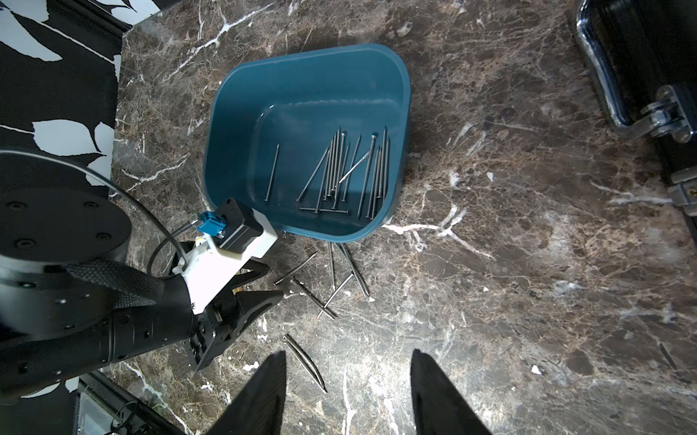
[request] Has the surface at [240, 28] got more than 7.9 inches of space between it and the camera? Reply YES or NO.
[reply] YES
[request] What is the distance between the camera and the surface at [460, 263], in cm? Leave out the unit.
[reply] 23.1
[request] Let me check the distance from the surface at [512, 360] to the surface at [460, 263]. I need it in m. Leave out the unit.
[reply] 0.085
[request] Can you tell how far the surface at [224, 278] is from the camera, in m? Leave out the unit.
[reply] 0.216
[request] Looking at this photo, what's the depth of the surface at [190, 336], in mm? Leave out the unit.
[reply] 225
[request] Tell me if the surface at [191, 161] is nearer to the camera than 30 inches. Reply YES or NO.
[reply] YES
